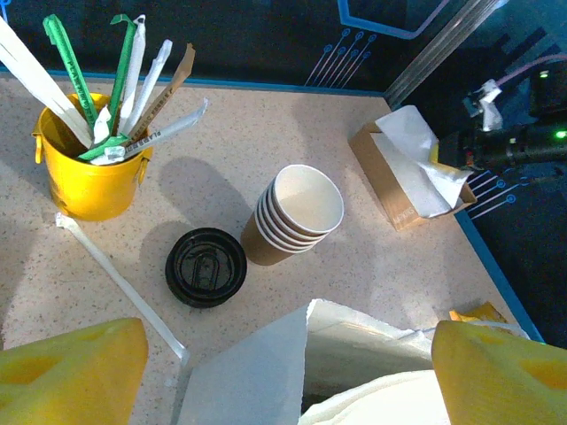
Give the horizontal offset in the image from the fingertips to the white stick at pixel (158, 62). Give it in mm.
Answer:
Left 133 mm.
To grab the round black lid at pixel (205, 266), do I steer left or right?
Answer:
Left.
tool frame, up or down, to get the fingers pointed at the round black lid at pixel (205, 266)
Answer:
Down.
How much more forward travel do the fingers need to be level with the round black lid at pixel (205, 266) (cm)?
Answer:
26.8 cm.
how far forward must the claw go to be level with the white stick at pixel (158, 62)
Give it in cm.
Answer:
30.4 cm.
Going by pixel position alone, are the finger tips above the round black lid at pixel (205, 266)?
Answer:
No.
